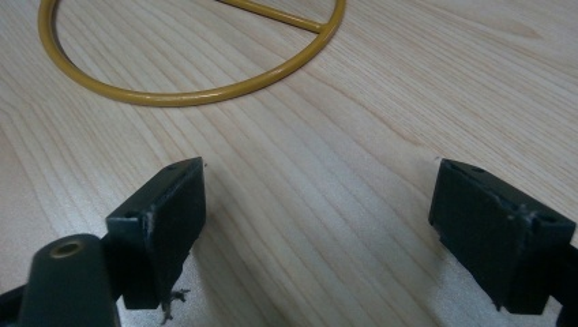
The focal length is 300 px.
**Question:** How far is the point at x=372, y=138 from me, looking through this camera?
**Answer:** 12.0cm

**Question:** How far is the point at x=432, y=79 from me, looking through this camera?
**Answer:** 13.4cm

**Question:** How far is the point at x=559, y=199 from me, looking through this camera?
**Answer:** 10.7cm

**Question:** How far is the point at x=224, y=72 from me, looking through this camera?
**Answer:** 13.6cm

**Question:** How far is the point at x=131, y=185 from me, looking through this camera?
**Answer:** 11.0cm

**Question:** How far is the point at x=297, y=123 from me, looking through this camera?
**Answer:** 12.3cm

